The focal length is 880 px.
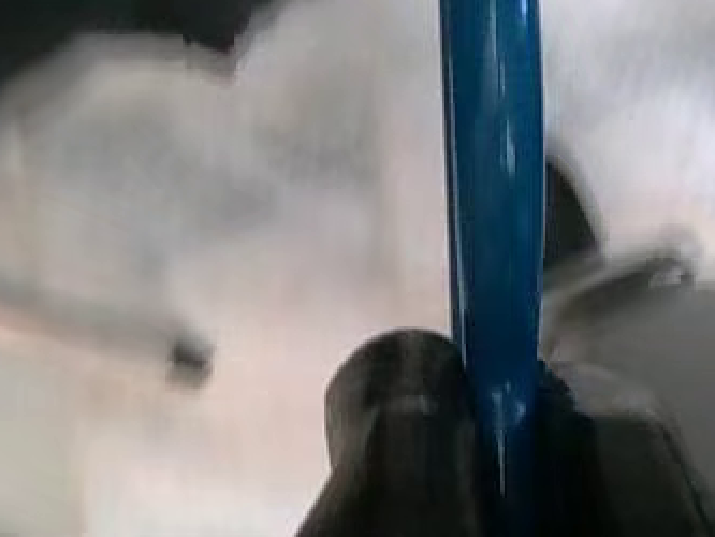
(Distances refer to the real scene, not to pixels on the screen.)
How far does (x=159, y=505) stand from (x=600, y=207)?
15.49 inches

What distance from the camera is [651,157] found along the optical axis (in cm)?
58.0

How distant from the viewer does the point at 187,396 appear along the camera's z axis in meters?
0.652

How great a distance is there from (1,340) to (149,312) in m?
0.122

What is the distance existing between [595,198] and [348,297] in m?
0.185

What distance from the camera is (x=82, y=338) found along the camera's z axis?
0.661 metres

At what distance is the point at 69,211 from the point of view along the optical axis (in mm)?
648

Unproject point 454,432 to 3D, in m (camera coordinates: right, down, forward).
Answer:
(0.008, 0.014, 0.075)

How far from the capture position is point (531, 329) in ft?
0.274

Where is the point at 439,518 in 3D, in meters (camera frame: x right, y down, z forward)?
(0.006, 0.019, 0.065)

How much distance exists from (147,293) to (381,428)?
0.591m

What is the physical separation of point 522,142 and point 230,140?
55.4cm

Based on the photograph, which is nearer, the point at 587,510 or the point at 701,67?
the point at 587,510

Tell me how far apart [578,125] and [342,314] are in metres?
0.209

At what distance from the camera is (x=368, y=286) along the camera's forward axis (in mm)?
620

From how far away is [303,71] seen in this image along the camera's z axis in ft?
1.998

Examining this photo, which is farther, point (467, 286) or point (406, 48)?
point (406, 48)

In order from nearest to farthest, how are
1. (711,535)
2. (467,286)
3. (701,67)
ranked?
(711,535) → (467,286) → (701,67)

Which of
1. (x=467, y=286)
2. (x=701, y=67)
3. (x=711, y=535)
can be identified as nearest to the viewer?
(x=711, y=535)

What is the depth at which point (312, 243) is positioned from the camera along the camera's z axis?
0.623 metres

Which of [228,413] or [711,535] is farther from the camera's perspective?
[228,413]

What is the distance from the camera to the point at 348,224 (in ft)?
2.024

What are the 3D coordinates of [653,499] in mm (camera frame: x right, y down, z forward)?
(23, 18, 66)
